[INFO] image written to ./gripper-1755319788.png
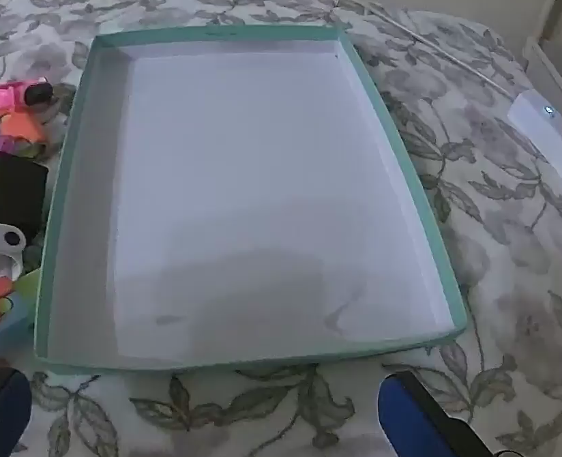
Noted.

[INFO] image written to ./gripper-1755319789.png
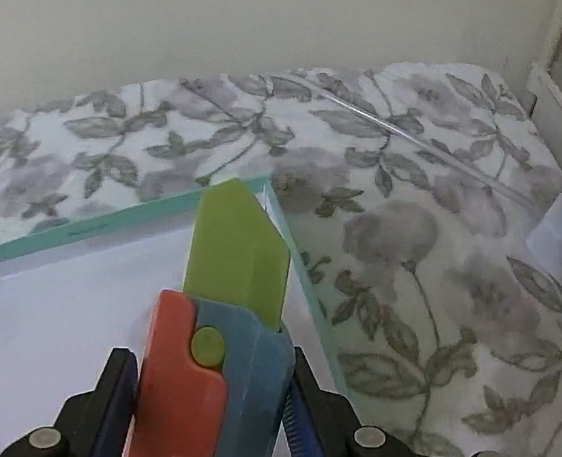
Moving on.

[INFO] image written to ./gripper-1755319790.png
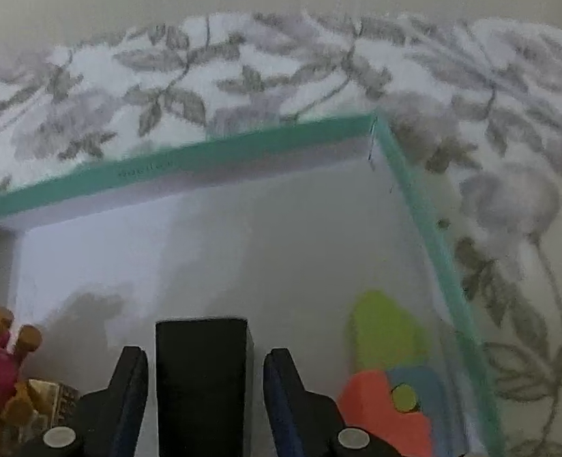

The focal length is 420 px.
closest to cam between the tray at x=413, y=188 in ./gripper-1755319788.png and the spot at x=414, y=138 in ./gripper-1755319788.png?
The tray at x=413, y=188 in ./gripper-1755319788.png.
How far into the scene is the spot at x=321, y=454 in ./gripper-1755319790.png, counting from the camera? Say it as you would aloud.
Seven centimetres.
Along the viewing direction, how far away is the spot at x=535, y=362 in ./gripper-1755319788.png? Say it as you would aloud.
Twenty-four centimetres.
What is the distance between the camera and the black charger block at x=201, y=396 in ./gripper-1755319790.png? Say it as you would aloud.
Twelve centimetres.
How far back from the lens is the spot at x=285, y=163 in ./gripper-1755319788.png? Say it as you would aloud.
Thirty centimetres.
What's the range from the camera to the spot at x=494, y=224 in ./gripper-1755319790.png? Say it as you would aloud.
Twenty centimetres.
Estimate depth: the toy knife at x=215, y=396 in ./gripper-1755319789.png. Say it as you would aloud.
Ten centimetres.
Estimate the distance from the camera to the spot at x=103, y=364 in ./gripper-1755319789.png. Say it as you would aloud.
Twenty-one centimetres.
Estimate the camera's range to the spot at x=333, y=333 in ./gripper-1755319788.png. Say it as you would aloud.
Twenty-three centimetres.
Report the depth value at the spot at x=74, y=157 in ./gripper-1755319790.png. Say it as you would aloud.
Twenty-two centimetres.
